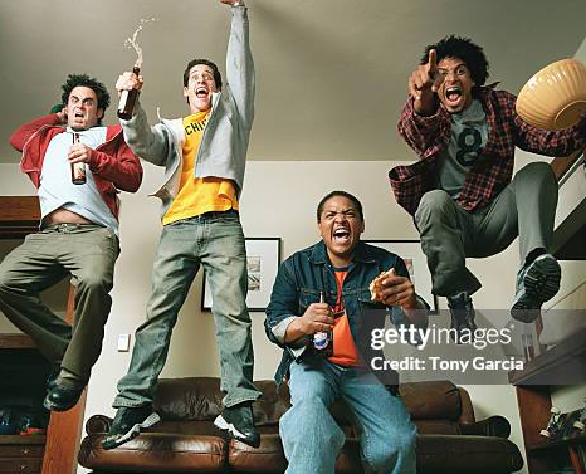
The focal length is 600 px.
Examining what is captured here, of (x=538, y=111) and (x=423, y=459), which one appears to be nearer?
(x=538, y=111)

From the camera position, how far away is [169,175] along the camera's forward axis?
2593 millimetres

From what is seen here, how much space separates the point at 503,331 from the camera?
8.41 ft

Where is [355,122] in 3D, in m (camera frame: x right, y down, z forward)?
(0.41, -0.76, 4.01)

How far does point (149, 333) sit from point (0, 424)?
5.40m

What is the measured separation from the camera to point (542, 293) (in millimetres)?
1925

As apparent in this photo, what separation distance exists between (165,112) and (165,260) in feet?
6.04

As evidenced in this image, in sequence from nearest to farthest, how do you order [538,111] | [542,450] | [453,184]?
[538,111] → [453,184] → [542,450]

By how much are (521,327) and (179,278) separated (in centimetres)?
141

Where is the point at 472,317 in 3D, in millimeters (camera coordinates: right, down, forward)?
(662, 298, 2231)

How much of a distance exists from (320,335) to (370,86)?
6.90 feet

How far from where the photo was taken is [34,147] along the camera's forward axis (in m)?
2.76

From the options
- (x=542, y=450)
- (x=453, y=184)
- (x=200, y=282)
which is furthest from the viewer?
(x=200, y=282)

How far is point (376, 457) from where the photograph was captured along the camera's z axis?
2032 mm

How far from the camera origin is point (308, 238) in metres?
4.19

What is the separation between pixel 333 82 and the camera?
12.0 ft

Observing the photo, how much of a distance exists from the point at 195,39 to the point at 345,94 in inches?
38.8

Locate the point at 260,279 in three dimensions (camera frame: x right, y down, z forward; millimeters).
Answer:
(-217, 289, 4065)

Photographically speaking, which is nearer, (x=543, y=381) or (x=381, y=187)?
(x=543, y=381)

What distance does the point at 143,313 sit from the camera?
3.95 meters

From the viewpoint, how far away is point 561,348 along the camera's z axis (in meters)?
2.77

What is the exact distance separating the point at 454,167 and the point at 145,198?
2.60 meters

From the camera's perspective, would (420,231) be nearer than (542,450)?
Yes
